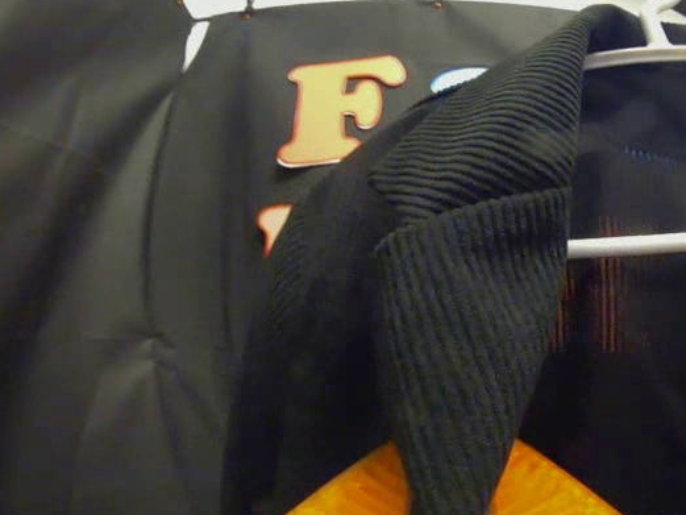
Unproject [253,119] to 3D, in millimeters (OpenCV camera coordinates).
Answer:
(-232, -370, 963)

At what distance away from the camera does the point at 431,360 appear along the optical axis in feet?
0.320

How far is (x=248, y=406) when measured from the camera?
0.613 feet

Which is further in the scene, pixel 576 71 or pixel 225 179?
pixel 225 179

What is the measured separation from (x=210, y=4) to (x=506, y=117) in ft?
5.330

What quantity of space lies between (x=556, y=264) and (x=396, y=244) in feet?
0.149

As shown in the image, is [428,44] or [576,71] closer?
[576,71]

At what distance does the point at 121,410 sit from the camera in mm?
766

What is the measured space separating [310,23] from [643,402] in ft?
3.988

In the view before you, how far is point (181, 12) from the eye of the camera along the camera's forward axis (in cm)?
98.1

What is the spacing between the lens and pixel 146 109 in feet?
3.040

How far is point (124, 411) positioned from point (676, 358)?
37.55 inches

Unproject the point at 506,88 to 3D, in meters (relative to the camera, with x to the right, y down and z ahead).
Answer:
(0.052, -0.065, 0.123)

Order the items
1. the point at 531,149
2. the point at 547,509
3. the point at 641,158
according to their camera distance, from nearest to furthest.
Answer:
the point at 547,509 < the point at 531,149 < the point at 641,158

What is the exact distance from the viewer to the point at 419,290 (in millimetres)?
104

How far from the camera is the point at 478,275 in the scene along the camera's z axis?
0.333 ft

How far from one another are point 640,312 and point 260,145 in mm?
931

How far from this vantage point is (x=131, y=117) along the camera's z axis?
2.863 ft

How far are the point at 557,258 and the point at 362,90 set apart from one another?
0.919 metres

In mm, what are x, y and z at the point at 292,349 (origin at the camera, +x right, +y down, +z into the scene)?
(-22, 43, 170)

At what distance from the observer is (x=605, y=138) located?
143mm

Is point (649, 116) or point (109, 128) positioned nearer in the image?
point (649, 116)

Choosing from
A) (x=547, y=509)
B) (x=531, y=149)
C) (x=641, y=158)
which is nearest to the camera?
(x=547, y=509)
